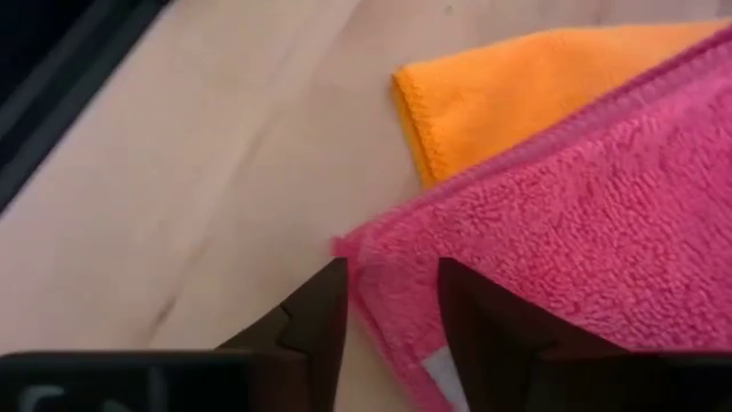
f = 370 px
On screen, must the yellow towel @ (482,97) move down or up to reach the pink towel @ (588,218)?
down
Which direction in the image should the yellow towel @ (482,97) move to be in line with the gripper? Say right or left.
left
gripper needs to line up with the pink towel @ (588,218). which way should it move sideways, left or right?
right
